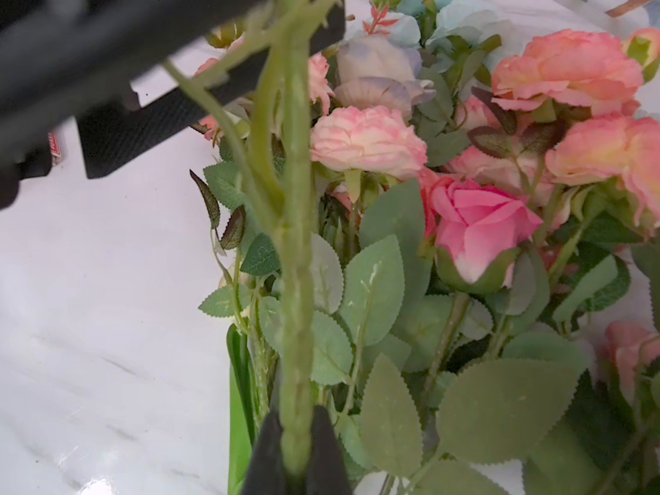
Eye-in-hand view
> depth of point <282, 415>
(Unit: mm)
86mm
> Determine whether point <328, 139> is positioned at a distance of less than 100mm from the camera. (Y/N)
N
> the depth at point <589, 40>? (Unit: mm)
225mm
> So how much further back is point <150, 305> than point <542, 65>, then? (Unit: mm)
77mm
> how far is it point <150, 305> to point <133, 143>
(Unit: mm)
228mm
> How far is point <165, 122> from me, looking through this camera? (Unit: mm)
100mm
> Give an estimate of the distance between point <328, 139> and point <542, 65>. (Unit: mm)
121mm
> From this vantage point, how far off is point <133, 143>? (Unit: mm)
102mm
